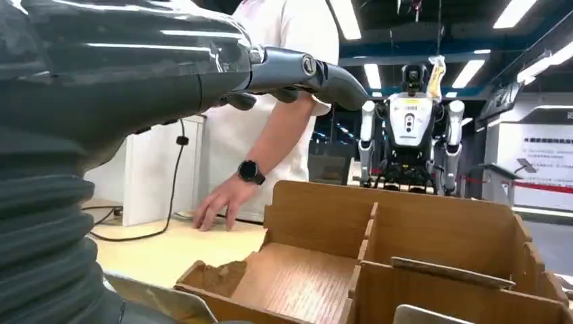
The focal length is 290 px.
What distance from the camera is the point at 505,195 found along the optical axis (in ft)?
9.600

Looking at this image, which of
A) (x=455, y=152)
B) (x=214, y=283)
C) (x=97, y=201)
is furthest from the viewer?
(x=455, y=152)

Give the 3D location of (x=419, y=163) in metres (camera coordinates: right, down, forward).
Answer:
(0.890, -0.005, 1.949)

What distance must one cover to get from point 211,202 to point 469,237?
485 mm

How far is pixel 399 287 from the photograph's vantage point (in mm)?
170

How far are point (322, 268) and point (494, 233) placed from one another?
0.430 ft

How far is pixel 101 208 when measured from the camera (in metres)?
0.666

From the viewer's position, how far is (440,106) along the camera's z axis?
1867 mm

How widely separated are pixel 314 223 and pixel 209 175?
0.561 m

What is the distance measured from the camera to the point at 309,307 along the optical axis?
0.205 m

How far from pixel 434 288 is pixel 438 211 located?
0.080m

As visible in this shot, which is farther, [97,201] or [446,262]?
[97,201]

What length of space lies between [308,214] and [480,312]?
14.3 cm

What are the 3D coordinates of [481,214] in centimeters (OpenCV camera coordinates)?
(14.6, 3.8, 21.7)

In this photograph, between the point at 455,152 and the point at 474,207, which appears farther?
the point at 455,152

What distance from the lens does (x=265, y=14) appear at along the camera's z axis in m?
0.739

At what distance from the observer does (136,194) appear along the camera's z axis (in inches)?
22.57

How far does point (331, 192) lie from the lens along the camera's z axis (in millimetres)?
258

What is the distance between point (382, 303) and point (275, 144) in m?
0.507

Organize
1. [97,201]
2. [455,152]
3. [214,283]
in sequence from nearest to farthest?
[214,283]
[97,201]
[455,152]

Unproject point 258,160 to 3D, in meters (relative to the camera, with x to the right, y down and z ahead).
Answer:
(-0.060, -0.009, 0.651)

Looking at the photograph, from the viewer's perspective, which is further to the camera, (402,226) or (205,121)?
(205,121)

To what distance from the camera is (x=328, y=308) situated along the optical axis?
7.98 inches
